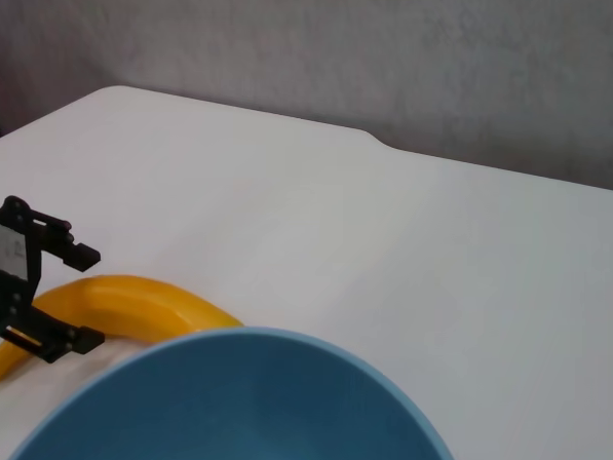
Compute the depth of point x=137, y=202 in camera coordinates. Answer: 577 mm
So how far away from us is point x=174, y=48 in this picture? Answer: 770 mm
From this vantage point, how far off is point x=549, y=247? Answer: 455 mm
